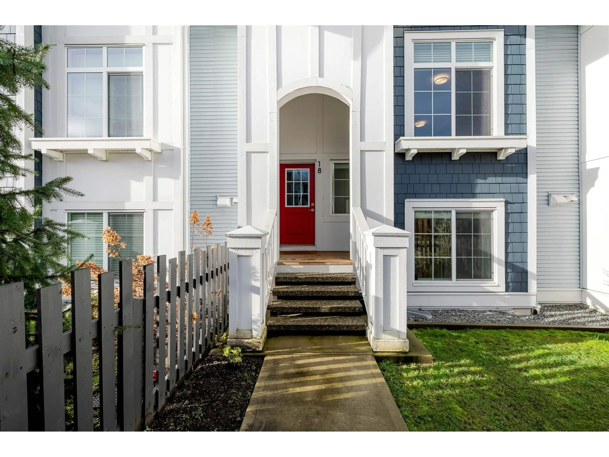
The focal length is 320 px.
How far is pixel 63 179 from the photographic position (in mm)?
2025

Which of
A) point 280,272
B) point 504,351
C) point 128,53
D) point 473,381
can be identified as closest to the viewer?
point 473,381

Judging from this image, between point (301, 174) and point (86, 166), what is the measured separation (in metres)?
4.19

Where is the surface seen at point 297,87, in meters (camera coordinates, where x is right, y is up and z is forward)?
(-0.11, 2.21, 4.94)

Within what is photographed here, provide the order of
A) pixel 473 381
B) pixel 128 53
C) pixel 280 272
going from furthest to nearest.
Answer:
pixel 128 53, pixel 280 272, pixel 473 381

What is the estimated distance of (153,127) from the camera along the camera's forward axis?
594 centimetres

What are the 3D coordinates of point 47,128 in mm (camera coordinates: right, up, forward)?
(-4765, 1860, 5863)

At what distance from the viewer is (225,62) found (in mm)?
6133

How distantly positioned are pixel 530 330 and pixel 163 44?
25.3 feet

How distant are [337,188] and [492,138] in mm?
3062

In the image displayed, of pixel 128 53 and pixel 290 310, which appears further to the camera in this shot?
pixel 128 53

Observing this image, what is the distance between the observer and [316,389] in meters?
2.62

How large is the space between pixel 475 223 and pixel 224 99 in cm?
523

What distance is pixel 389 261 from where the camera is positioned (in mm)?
3389

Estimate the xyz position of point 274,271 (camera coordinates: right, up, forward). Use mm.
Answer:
(-437, -625, 4621)

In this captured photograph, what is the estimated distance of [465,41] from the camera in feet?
18.2

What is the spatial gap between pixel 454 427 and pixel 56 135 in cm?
743

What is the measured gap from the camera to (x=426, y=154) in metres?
5.56

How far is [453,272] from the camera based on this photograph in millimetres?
5648

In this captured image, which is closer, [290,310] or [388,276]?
[388,276]

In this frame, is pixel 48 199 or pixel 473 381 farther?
pixel 473 381

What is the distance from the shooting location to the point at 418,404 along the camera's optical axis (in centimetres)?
249

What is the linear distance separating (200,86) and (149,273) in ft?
16.6
